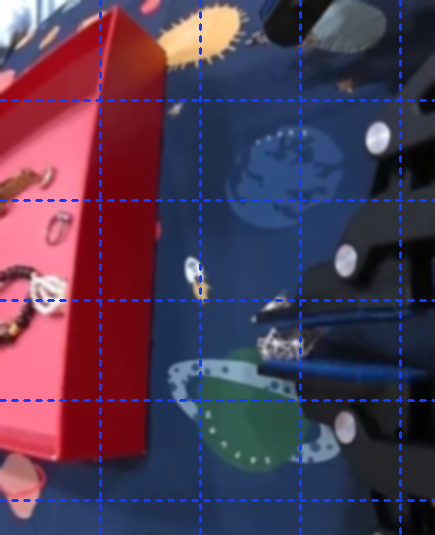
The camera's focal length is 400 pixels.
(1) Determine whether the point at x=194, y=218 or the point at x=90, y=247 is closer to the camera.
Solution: The point at x=90, y=247
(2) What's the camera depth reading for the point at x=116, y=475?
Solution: Around 160 mm
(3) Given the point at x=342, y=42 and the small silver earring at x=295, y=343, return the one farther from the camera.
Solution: The point at x=342, y=42
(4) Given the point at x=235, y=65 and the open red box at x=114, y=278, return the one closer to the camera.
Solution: The open red box at x=114, y=278
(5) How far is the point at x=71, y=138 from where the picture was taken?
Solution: Around 262 mm
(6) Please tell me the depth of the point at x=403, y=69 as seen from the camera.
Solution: Around 159 mm
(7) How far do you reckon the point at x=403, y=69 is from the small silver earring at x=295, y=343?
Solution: Around 140 mm
